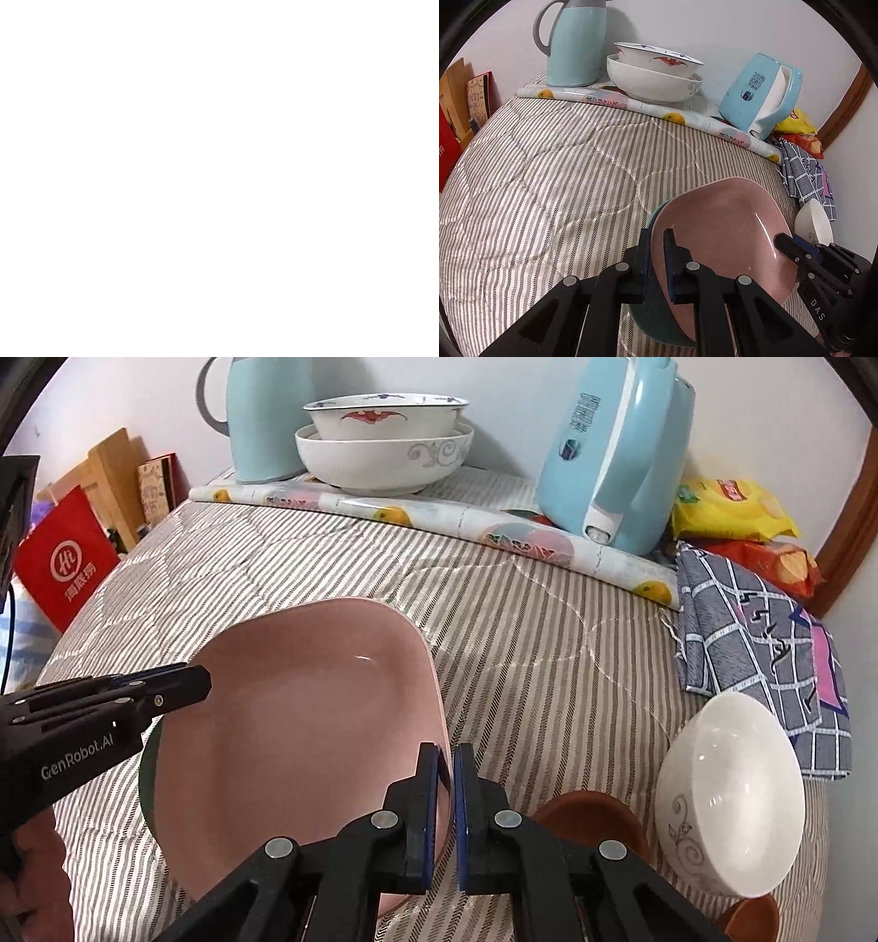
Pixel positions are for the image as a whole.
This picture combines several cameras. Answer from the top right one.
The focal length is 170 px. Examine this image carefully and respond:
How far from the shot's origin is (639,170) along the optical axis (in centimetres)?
21.2

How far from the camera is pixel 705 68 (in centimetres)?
34.6

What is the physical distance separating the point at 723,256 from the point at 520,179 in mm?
242

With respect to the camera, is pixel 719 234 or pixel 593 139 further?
pixel 593 139

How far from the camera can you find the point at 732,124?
34.1cm

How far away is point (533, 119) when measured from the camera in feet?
0.69

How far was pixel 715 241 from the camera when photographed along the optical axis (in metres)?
0.14

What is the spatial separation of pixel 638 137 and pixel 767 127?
0.973 feet

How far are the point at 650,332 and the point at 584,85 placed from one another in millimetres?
405

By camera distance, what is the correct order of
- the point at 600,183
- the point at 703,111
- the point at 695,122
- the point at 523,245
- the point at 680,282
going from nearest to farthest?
the point at 680,282 < the point at 523,245 < the point at 600,183 < the point at 695,122 < the point at 703,111

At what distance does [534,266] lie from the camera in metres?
0.12

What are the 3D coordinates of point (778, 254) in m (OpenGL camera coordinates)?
(0.130, -0.067, -0.135)

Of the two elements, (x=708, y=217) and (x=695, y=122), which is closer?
(x=708, y=217)

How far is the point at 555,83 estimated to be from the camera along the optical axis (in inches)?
10.00

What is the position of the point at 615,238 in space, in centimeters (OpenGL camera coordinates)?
(-4.0, -4.8, -16.1)

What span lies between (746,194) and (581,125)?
24.1 centimetres

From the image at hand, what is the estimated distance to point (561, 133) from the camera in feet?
0.69

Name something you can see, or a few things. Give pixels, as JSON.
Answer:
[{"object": "green plate", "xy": [658, 321]}]
